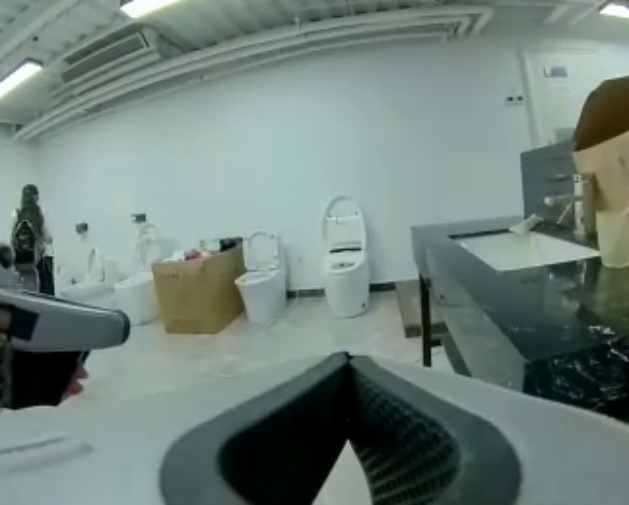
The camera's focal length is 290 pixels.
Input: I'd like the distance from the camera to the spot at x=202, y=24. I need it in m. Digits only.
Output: 2.25
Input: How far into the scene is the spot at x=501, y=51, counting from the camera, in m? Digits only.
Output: 2.10
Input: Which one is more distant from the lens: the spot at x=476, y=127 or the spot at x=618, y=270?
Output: spot at x=476, y=127
